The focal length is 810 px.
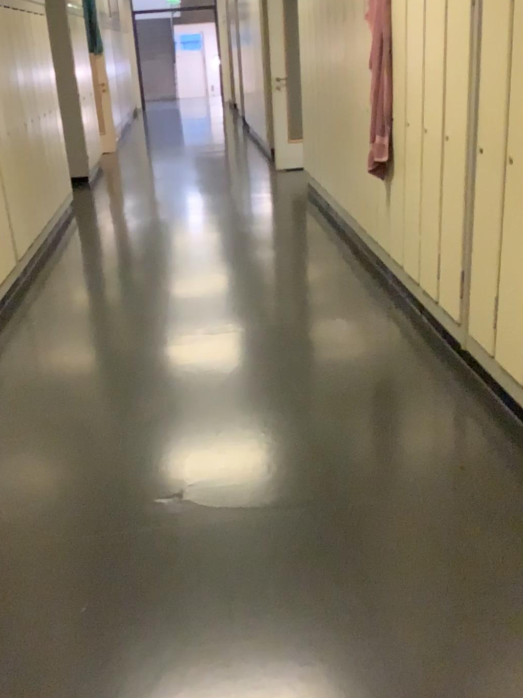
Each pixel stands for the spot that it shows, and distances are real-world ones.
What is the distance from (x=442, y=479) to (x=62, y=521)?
1285 millimetres

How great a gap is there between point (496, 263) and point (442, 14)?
1.18 m

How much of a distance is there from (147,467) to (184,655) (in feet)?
3.34

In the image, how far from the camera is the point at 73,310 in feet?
15.6

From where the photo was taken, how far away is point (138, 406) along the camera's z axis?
11.3 ft

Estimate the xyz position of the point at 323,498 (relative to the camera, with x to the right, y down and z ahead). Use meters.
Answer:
(0.21, 0.50, 2.70)

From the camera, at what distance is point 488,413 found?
10.4 feet

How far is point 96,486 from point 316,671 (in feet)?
3.89

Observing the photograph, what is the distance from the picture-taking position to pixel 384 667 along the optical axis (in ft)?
6.40

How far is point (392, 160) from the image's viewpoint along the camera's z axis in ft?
14.7

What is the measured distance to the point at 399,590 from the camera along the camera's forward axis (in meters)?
2.22

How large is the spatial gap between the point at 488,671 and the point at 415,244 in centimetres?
261

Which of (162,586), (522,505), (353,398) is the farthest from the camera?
(353,398)

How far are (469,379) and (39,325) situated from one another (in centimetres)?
240

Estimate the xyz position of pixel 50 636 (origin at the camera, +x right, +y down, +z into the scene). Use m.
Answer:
(-0.56, 0.76, 2.13)

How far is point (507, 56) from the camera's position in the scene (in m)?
2.82

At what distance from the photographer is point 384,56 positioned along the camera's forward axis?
450 centimetres

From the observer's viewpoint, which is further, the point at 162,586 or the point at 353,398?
the point at 353,398

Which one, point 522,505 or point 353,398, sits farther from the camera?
point 353,398

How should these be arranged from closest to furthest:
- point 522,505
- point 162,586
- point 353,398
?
point 162,586 → point 522,505 → point 353,398

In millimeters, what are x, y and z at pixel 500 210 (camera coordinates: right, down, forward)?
(884, -514, 3020)

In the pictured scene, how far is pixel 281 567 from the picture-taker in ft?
7.72
